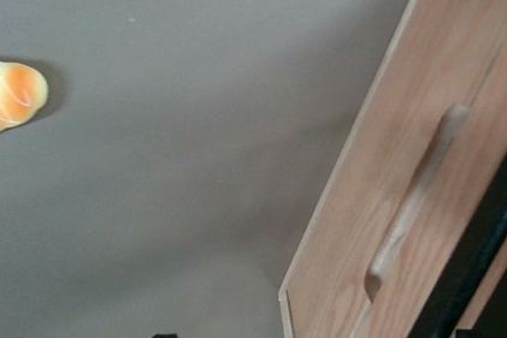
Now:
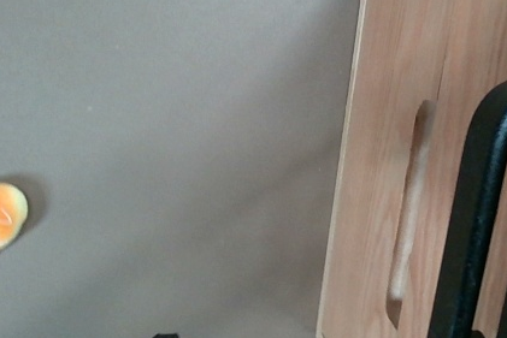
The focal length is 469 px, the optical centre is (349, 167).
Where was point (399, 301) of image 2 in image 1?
[376, 276]
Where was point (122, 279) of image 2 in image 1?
[115, 189]
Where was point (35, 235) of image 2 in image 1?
[46, 124]
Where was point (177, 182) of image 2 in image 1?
[194, 112]
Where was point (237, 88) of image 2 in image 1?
[275, 41]
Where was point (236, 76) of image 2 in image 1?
[278, 30]
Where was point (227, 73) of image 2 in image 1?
[270, 25]
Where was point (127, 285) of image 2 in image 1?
[118, 196]
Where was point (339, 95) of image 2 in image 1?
[366, 76]
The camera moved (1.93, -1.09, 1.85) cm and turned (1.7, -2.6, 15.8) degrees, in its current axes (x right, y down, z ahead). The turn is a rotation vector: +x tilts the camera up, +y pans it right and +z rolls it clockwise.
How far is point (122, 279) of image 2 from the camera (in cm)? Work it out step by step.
Same point in image 1: (115, 189)
Lens distortion: small
Without the rotation = (115, 189) rotated by (-1.7, 2.6, -15.8) degrees = (156, 261)
Parallax in x = 156 - 122 = 34 px
Pixels from centre = 156 - 349 = -193 px
Depth = (focal length * move right - pixels from centre * move ahead) / parallax = (469 * 1.93 - (-193) * 1.85) / 34 = (905.17 - (-357.05)) / 34 = 1262.22 / 34 = 37.1 cm
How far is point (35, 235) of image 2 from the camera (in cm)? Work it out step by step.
Same point in image 1: (46, 124)
Lens distortion: small
Without the rotation = (46, 124) rotated by (-1.7, 2.6, -15.8) degrees = (77, 218)
Parallax in x = 77 - 35 = 42 px
Pixels from centre = 77 - 349 = -272 px
Depth = (focal length * move right - pixels from centre * move ahead) / parallax = (469 * 1.93 - (-272) * 1.85) / 42 = (905.17 - (-503.2)) / 42 = 1408.37 / 42 = 33.5 cm
